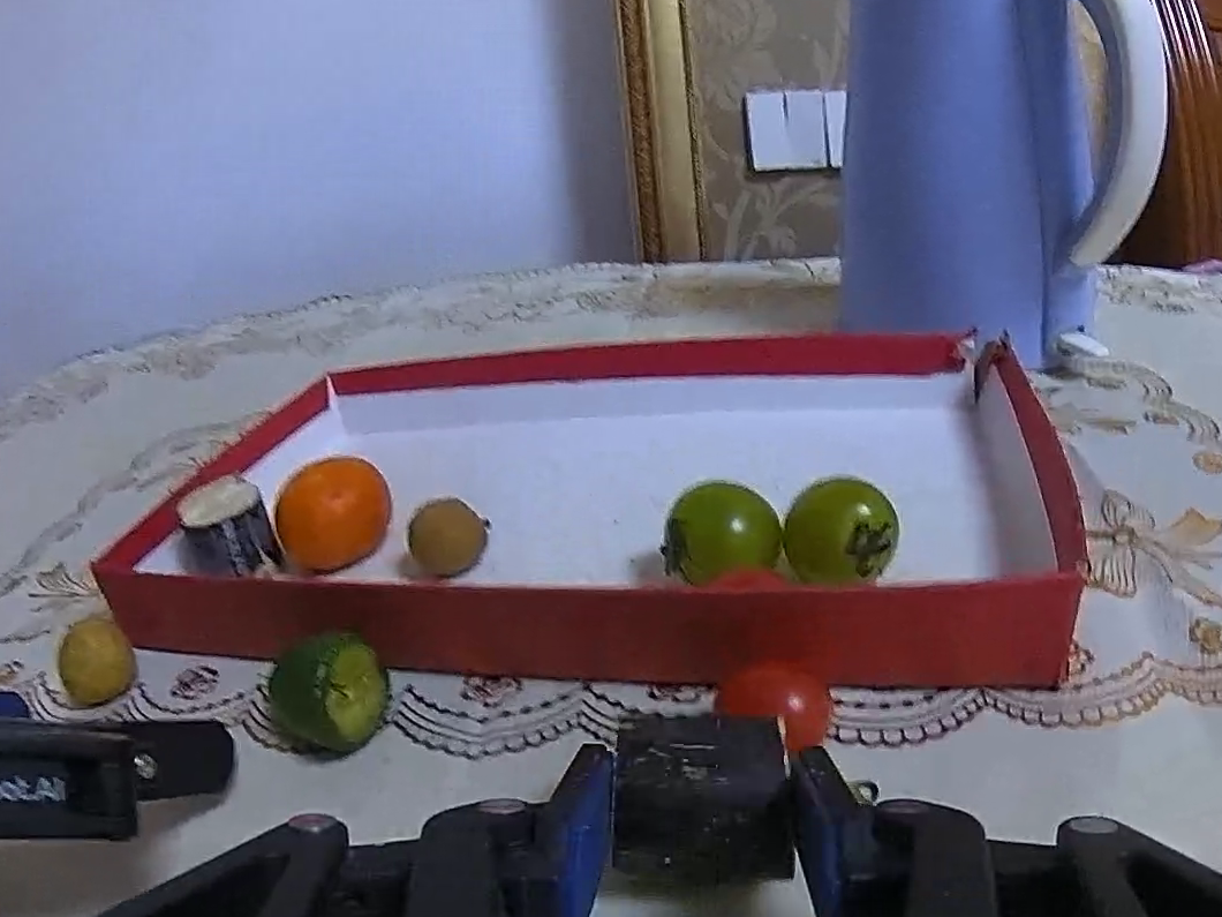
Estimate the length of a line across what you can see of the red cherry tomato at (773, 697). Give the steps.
Physical span ≈ 2.5 cm
Endpoints: (732, 675), (829, 727)
Apparent span = √((829 − 732)² + (727 − 675)²) = 110 px
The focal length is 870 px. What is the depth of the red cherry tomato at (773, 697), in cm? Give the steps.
Depth = focal length × physical span ÷ apparent span = 870 × 2.5 ÷ 110 = 19.8 cm
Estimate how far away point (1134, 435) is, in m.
0.339
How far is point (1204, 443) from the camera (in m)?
0.329
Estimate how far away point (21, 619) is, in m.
0.281
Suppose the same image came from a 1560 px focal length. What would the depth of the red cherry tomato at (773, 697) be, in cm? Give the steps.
Depth = focal length × physical span ÷ apparent span = 1560 × 2.5 ÷ 110 = 35.5 cm
